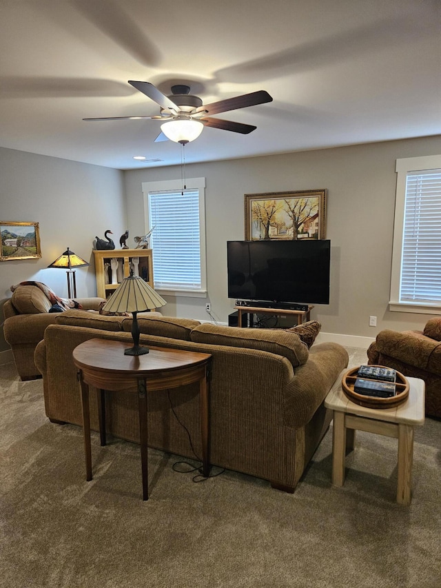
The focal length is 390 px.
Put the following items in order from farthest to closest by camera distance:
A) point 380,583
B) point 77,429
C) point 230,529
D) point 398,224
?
point 398,224
point 77,429
point 230,529
point 380,583

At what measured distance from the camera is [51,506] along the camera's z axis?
208 centimetres

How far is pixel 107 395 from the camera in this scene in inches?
104

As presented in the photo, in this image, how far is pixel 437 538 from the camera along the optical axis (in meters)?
1.83

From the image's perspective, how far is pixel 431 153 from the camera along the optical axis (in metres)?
4.29

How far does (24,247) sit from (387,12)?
4429mm

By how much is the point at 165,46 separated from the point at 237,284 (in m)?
3.46

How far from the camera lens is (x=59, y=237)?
527 centimetres

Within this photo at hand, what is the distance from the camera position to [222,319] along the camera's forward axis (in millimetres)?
5980

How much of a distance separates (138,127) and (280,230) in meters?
2.31

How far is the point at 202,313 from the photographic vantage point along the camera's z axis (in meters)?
6.11

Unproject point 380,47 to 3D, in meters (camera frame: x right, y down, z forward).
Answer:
(0.91, -1.40, 2.21)

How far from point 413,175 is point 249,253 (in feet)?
6.97

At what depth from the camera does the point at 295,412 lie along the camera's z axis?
2.03 meters

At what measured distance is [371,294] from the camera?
4.82 m

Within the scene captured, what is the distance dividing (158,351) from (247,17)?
179 cm

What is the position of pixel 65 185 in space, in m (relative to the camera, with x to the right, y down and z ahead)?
(-2.13, -1.48, 5.30)

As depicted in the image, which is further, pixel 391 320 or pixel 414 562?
pixel 391 320

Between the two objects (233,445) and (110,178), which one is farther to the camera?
(110,178)

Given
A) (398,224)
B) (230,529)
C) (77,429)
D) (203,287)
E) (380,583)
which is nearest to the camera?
(380,583)

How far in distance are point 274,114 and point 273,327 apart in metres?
2.80

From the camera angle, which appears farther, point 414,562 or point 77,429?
point 77,429

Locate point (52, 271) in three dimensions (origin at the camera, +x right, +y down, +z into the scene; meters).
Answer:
(-2.25, -0.29, 5.19)
